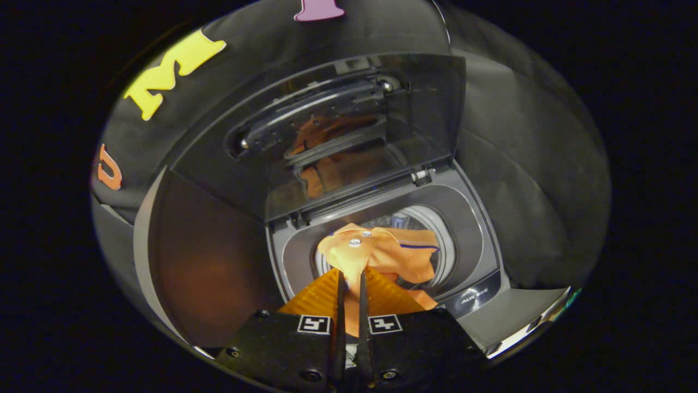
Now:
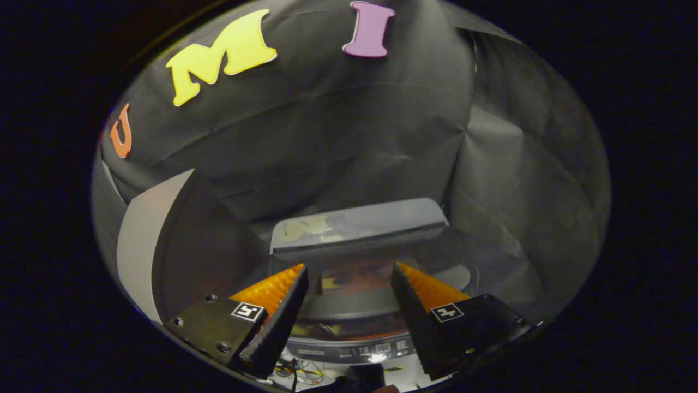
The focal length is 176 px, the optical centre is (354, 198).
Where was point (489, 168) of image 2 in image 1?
[489, 105]
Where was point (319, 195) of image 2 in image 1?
hidden
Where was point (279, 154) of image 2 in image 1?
hidden
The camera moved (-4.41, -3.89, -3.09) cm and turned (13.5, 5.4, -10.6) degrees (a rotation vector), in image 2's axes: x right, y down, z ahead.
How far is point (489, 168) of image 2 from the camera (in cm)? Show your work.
Match in image 1: (489, 105)
Lens distortion: too large to triangulate
Estimated depth: about 45.0 cm
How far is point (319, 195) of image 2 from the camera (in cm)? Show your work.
Match in image 1: hidden, so can't triangulate
Estimated depth: about 63.6 cm
